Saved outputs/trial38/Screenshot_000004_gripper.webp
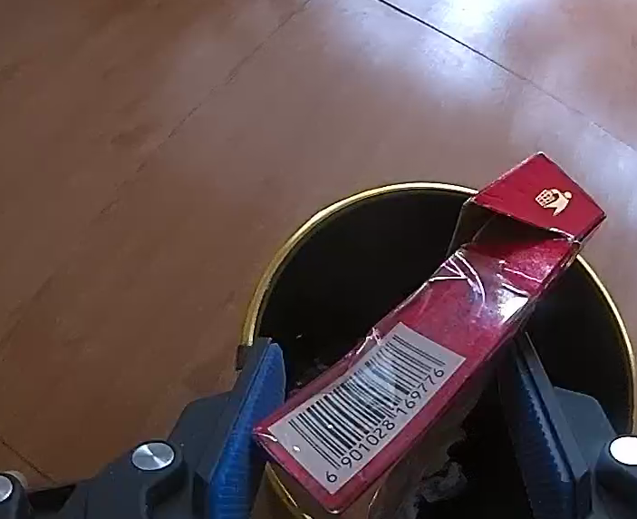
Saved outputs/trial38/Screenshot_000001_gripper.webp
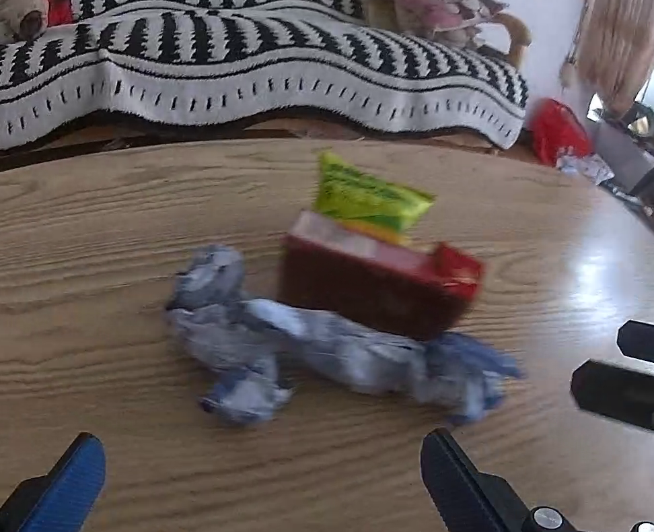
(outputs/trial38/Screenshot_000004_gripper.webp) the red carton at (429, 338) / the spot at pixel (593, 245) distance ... 68 cm.
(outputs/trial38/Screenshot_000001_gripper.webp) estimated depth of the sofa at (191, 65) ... 69 cm.
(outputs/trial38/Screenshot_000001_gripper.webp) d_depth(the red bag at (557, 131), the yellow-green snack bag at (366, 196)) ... 168 cm.
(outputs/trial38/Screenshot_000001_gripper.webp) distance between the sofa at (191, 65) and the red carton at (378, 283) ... 70 cm.
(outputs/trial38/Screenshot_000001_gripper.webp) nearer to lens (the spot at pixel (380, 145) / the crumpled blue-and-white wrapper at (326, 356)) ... The crumpled blue-and-white wrapper at (326, 356).
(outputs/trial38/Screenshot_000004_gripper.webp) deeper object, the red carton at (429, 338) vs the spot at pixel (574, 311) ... The spot at pixel (574, 311).
